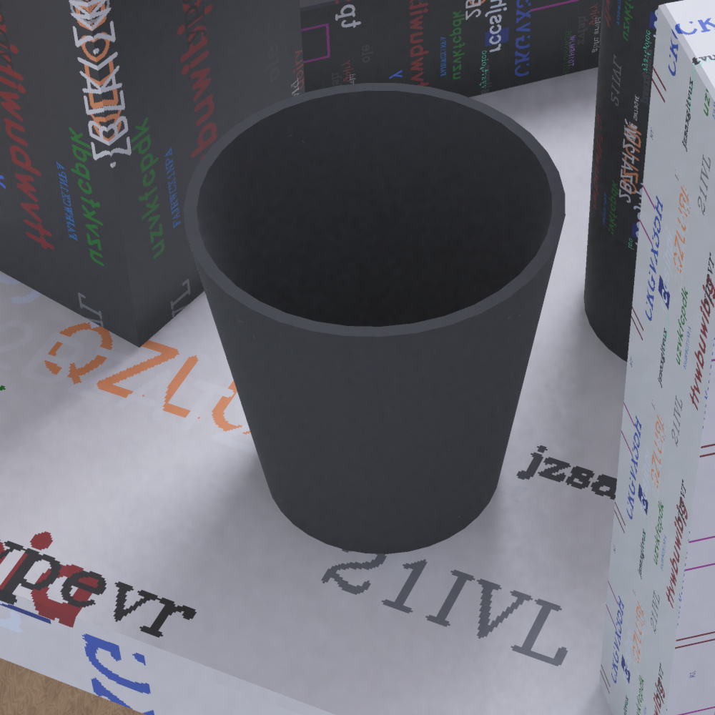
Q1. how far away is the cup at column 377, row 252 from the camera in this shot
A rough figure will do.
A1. 53 cm

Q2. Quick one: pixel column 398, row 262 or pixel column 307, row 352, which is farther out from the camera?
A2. pixel column 398, row 262

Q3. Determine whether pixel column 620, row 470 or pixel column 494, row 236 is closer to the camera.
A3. pixel column 620, row 470

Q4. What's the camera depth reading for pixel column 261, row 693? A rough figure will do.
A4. 49 cm

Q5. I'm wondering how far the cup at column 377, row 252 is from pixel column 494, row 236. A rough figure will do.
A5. 3 cm

